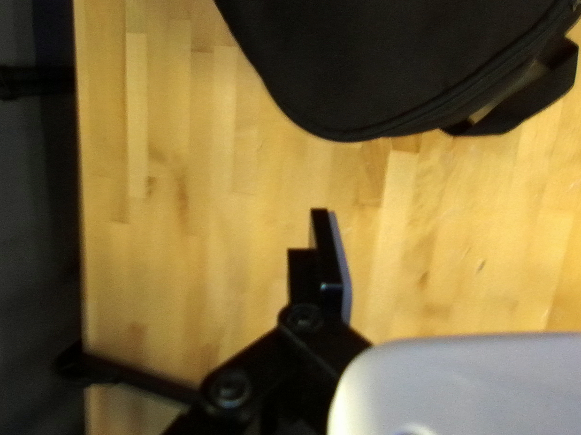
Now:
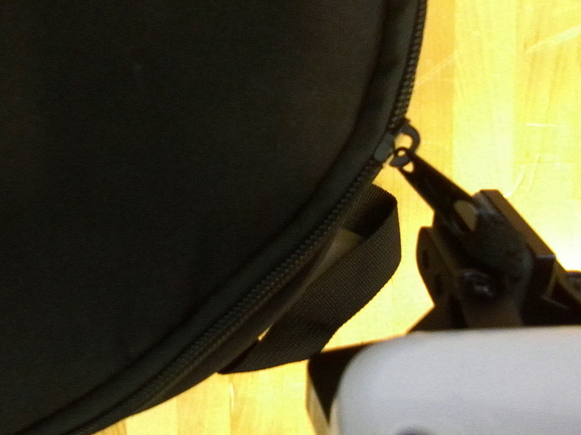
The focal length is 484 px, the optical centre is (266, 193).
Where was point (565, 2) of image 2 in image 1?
out of view
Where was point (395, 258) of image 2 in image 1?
[571, 82]
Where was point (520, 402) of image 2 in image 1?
on the gripper
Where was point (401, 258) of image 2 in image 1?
[574, 83]
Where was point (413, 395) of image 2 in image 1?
on the gripper
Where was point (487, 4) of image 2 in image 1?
out of view
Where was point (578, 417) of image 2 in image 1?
on the gripper
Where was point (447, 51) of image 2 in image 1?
out of view
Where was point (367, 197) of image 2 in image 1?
[558, 48]
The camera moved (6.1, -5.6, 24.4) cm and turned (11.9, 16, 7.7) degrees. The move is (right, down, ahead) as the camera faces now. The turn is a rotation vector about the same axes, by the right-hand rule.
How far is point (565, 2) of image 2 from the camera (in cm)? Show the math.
Match in image 1: out of view, so can't triangulate
Estimated depth ≈ 22.8 cm
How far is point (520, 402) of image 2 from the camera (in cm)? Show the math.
Match in image 1: it moves with the camera, so can't triangulate
Estimated depth ≈ 6.7 cm
